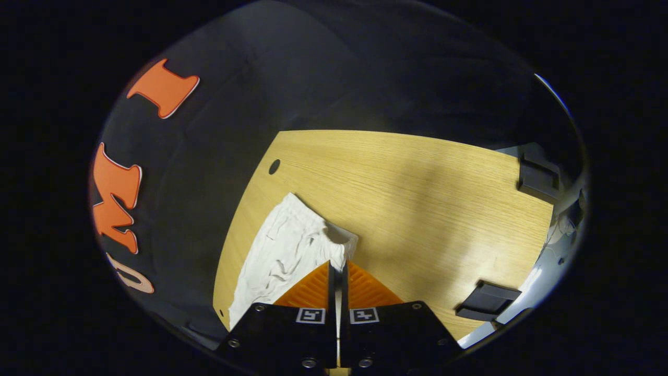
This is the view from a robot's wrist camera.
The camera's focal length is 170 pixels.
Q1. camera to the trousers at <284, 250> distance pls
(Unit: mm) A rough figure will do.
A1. 303

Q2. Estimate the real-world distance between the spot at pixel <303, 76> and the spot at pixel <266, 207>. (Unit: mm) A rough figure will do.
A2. 522

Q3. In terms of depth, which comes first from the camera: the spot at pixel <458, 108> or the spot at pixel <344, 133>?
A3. spot at pixel <344, 133>

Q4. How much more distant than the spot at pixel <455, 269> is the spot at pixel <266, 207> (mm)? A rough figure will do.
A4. 270

